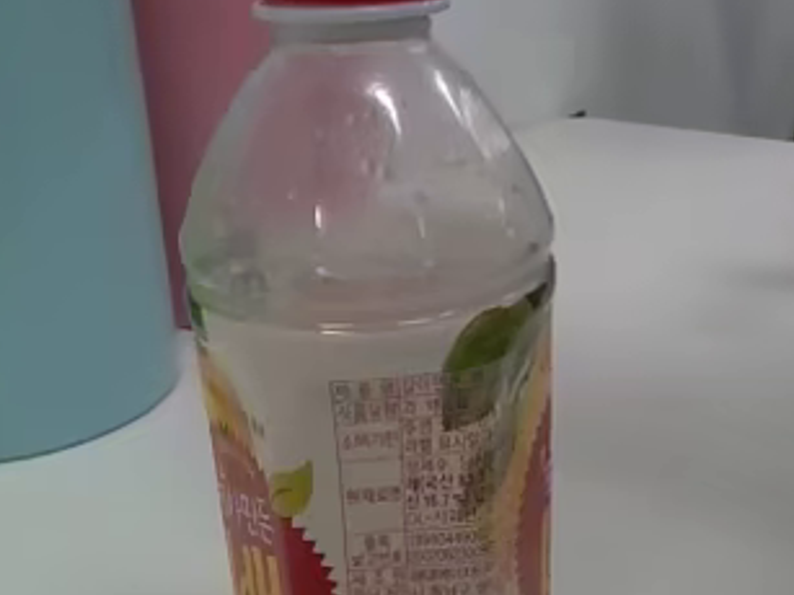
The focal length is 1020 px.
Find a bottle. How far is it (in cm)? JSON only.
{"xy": [381, 412], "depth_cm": 16.9}
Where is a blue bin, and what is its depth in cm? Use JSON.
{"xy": [1, 151], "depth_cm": 36.6}
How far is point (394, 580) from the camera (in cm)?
18.6
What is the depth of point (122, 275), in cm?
41.9
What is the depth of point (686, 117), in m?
1.25
